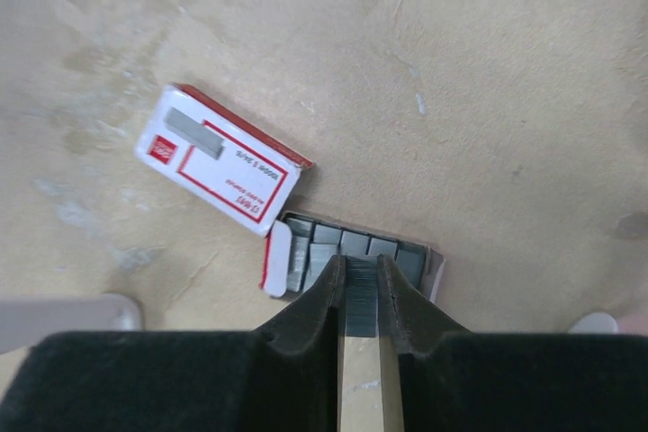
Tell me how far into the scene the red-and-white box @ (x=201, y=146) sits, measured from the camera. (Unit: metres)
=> 0.168 metres
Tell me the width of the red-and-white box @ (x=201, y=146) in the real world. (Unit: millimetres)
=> 39 millimetres
